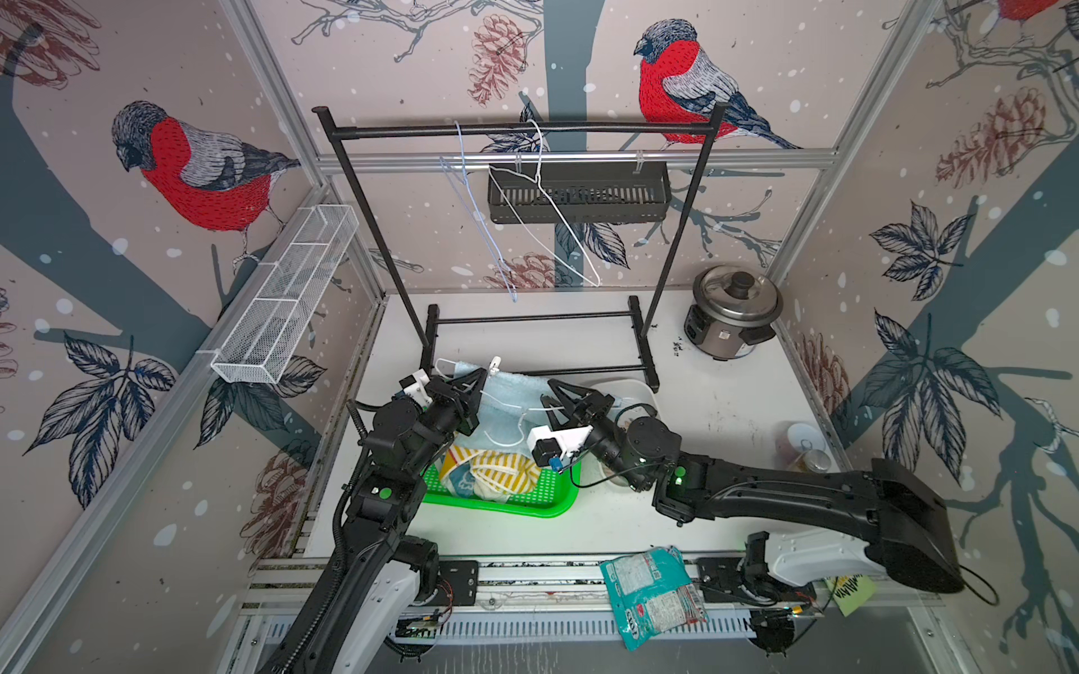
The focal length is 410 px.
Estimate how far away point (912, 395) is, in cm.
75.3
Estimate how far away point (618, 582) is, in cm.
73.6
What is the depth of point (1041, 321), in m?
0.54
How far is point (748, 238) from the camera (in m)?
1.16
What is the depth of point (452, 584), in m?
0.74
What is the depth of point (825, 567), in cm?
54.5
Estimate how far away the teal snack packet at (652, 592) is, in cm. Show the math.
Actual size ≈ 14.8 cm
Endpoints: (612, 607), (691, 578)
Apparent size = √((691 − 612)² + (607 − 578)²) = 84 px
Depth = focal length × actual size ÷ apparent size = 410 × 14.8 ÷ 84 = 72.2 cm
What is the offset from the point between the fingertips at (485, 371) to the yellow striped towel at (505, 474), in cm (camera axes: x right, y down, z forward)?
2.6, 21.7, 9.1
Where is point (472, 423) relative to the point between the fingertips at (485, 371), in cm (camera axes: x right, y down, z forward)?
-1.2, 7.9, -5.5
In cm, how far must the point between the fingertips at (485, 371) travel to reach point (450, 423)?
12.1
